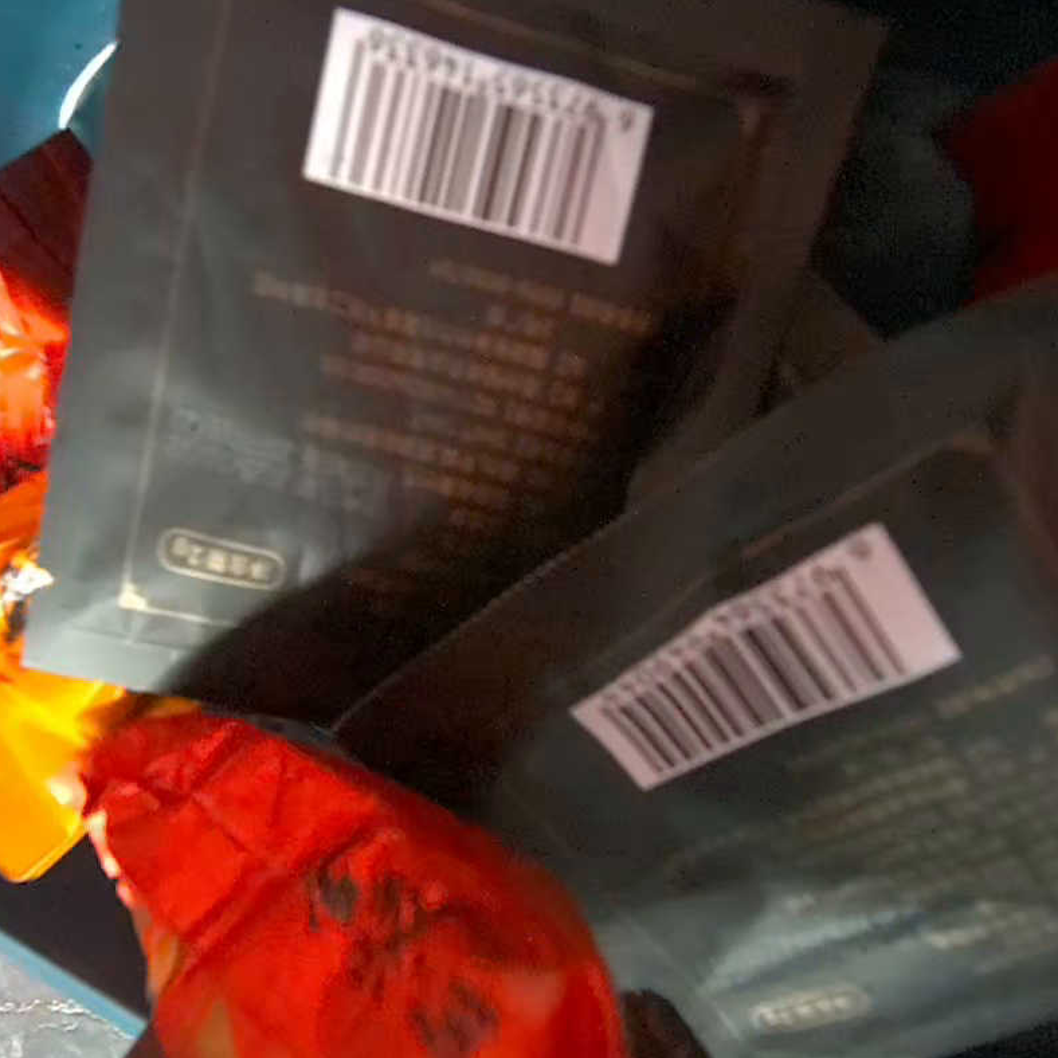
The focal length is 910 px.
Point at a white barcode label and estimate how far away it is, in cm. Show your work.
Location: (457, 134)
Edge pixels: (318, 92), (636, 182)
Size in pixels = sqrt((636 - 318)**2 + (182 - 92)**2) = 330 px
Physical size ~ 3.7 cm
Distance from the camera = focal length * physical size / size in pixels = 910 * 3.7 / 330 = 10.2 cm
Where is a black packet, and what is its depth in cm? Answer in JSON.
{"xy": [877, 733], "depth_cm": 9.6}
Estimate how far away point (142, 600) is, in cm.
11.8
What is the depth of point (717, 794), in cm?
10.6
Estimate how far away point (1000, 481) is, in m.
0.081
